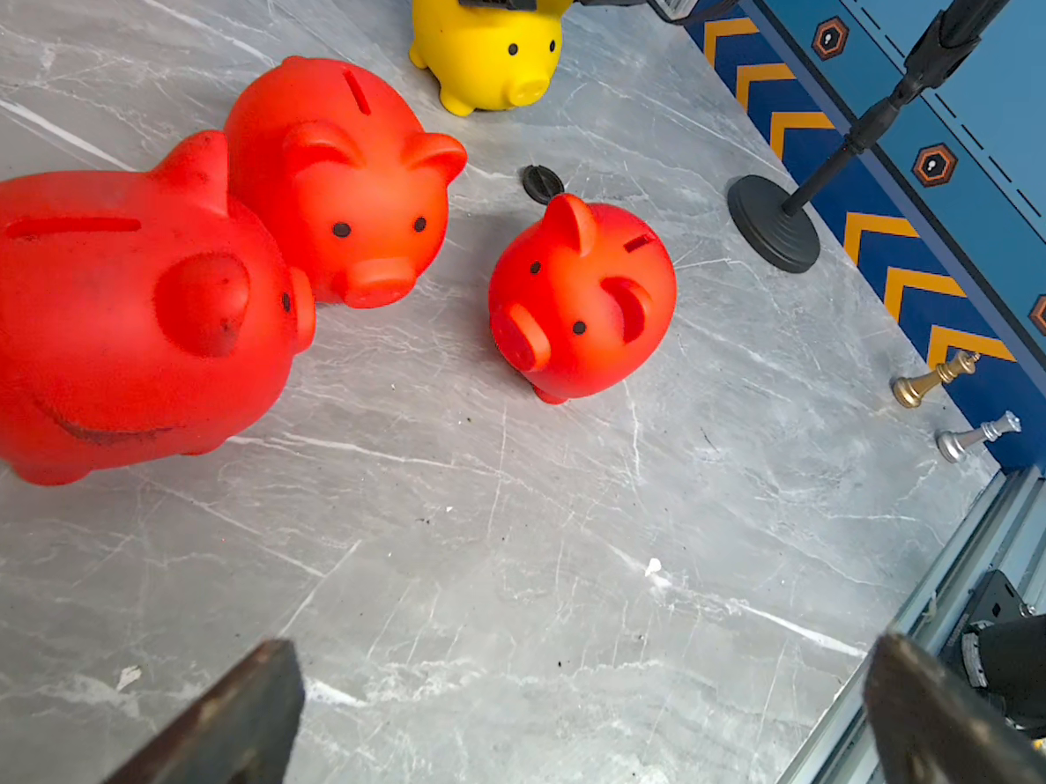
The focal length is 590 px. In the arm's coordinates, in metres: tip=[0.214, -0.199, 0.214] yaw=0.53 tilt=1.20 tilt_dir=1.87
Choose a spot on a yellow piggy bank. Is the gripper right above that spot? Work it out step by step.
Yellow piggy bank: pixel (485, 42)
Spot straight below the gripper: (333, 767)
Offset right in the image ~ -0.014 m, ignoring height (the point only appears right of the landing spot because of the viewpoint)
Offset up in the image ~ 0.381 m
Image right, in the arm's axes = (cos(yaw), sin(yaw)) = (cos(0.53), sin(0.53)) = (0.863, 0.506)
Image up, in the arm's axes = (-sin(yaw), cos(yaw)) = (-0.506, 0.863)
Move = offset right * image right + offset up * image up = -0.014 * (0.863, 0.506) + 0.381 * (-0.506, 0.863) = (-0.205, 0.322) m
New position = tip + move = (0.214, -0.199) + (-0.205, 0.322) = (0.009, 0.123) m
Distance to move = sqrt((-0.205)**2 + 0.322**2) = 0.382 m
Lined up (within 0.02 m)? 0.382 >= 0.02, so no
